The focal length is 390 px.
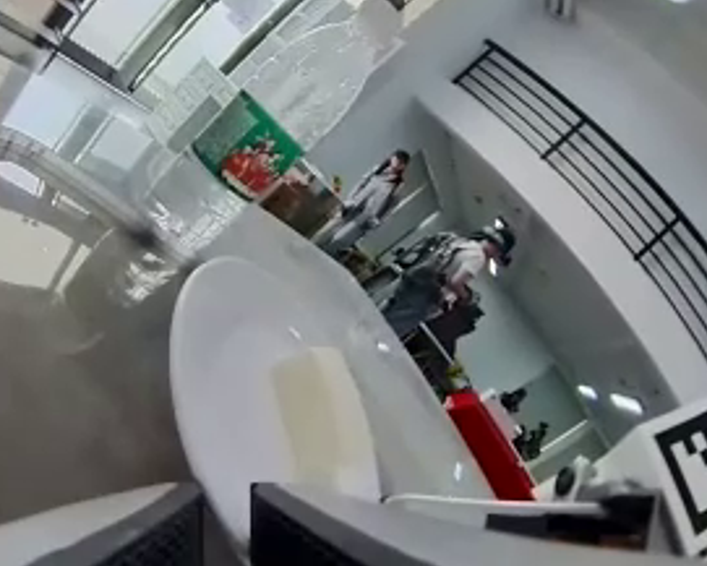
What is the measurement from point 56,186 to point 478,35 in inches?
226.78

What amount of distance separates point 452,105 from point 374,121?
99.3 centimetres

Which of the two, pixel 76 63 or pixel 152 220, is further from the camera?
pixel 76 63

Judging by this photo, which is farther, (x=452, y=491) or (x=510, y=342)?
(x=510, y=342)

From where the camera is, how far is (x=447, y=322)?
12.275 feet

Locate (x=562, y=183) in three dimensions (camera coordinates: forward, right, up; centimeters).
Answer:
(433.0, 232.9, 105.7)

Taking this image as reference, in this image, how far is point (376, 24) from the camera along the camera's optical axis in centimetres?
24.3

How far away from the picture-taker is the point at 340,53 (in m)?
0.235

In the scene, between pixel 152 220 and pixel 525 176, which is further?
pixel 525 176

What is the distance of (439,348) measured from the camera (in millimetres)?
3511

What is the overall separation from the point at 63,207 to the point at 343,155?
5.005m

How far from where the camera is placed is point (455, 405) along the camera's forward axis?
1.594 meters

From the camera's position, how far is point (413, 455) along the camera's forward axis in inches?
18.52

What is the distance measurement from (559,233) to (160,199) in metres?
4.664

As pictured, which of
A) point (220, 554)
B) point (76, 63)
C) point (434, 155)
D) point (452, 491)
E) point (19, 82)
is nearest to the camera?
point (220, 554)

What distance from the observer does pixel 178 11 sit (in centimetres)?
263.5

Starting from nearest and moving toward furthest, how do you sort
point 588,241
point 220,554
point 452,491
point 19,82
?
point 220,554 < point 19,82 < point 452,491 < point 588,241

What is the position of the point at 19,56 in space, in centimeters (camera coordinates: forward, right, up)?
(164.3, -195.5, 148.3)

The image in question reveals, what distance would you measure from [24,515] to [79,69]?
3450 millimetres

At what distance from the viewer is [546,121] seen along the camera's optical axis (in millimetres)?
4660

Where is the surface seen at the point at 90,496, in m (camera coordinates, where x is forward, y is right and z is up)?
(0.101, -0.083, -0.074)

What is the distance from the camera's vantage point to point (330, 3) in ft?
9.322

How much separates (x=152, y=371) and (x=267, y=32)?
4.012m
